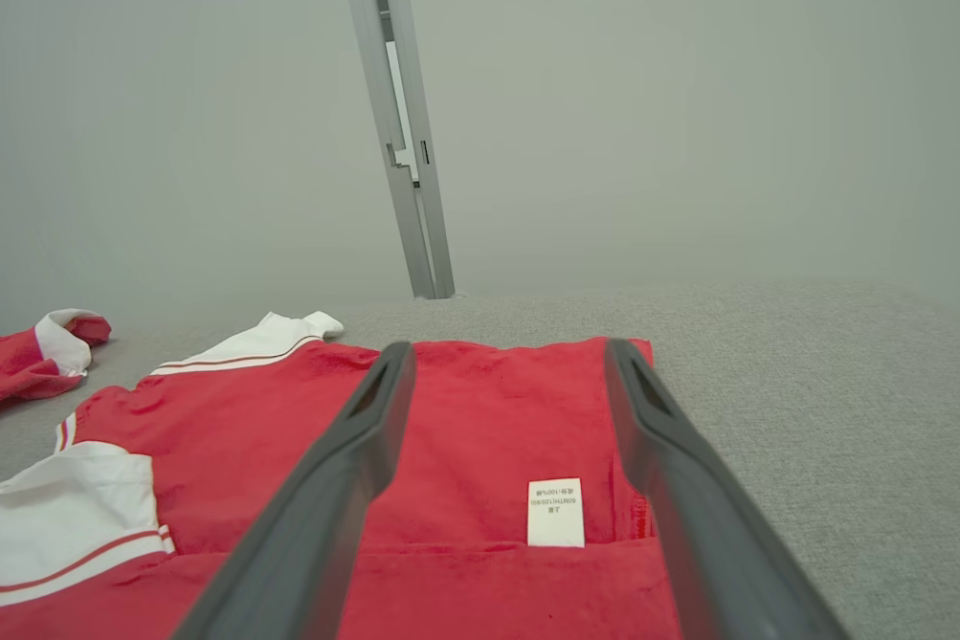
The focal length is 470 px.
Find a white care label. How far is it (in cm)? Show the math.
Position in the image: (553, 511)
Edge pixels: (556, 479), (556, 545)
Size in pixels = 545 - 479 = 66 px
True size ≈ 3.0 cm
Distance = focal length · true size / size in pixels = 470 · 3.0 / 66 = 21.4 cm
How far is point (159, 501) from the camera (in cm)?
27.5
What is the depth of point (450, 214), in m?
0.774
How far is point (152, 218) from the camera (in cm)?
82.1
